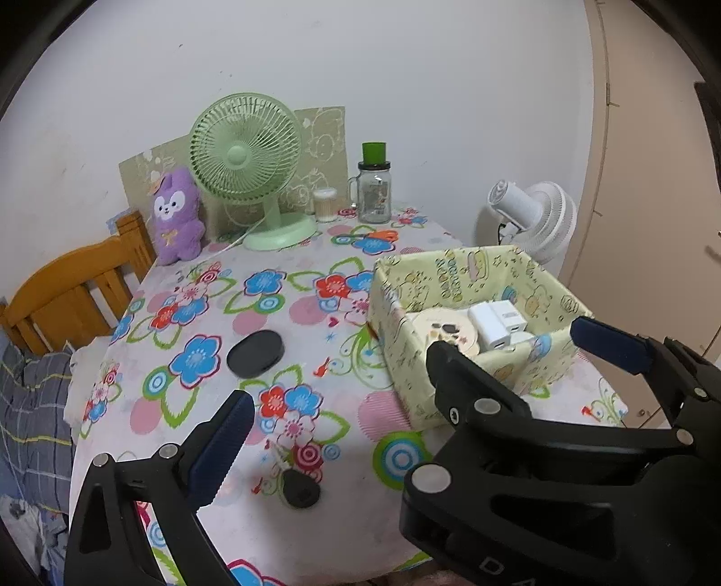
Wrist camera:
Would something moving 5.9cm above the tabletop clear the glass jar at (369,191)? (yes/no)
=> no
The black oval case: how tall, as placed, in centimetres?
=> 1.9cm
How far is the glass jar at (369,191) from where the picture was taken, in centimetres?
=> 56.9cm
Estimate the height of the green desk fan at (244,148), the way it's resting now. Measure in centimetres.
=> 30.4cm
